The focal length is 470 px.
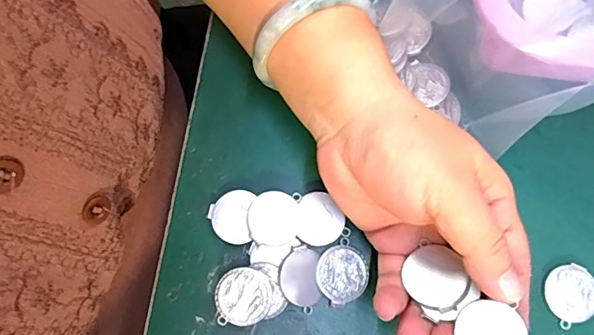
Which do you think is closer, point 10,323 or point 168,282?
point 10,323

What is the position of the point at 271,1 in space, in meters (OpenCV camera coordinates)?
(-0.013, -0.081, 0.230)

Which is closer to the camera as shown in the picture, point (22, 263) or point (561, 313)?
point (22, 263)

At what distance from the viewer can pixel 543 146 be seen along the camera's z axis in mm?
280

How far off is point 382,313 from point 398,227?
43 millimetres

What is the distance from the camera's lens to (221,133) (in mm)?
276

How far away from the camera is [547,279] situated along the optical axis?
0.859 feet

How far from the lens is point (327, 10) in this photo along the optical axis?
8.73 inches

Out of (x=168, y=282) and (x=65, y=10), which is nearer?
(x=65, y=10)

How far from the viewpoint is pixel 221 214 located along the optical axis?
261 mm

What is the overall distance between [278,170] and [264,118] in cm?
3.3

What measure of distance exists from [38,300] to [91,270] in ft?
0.081

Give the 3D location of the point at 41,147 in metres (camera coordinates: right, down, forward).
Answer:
(-0.097, -0.008, 0.179)

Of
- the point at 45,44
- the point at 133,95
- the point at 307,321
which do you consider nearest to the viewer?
the point at 45,44

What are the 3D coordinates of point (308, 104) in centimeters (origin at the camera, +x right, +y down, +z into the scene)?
(0.6, -3.0, 22.9)

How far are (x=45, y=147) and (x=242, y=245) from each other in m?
0.114

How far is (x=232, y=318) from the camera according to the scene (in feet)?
0.806

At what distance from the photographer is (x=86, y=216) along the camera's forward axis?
197 millimetres

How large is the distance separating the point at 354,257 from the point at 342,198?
0.140 feet

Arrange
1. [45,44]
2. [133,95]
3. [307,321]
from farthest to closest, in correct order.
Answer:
[307,321] → [133,95] → [45,44]

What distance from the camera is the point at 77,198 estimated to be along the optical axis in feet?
0.633

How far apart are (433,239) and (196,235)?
4.96 inches

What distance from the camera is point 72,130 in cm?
18.5
